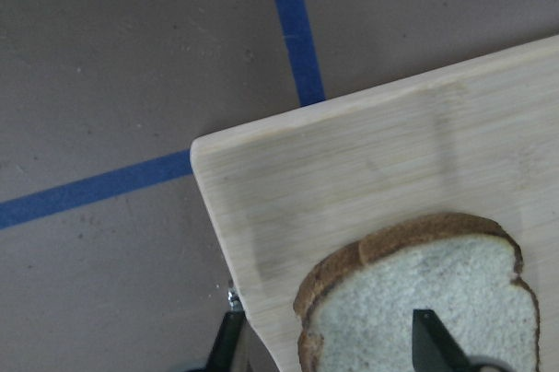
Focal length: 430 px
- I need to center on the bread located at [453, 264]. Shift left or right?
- right
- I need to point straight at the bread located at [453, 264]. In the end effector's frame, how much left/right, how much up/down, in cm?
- 4.9cm to the right; 2.3cm up
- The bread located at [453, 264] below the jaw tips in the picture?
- no
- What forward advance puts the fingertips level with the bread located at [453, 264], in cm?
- 0.9cm
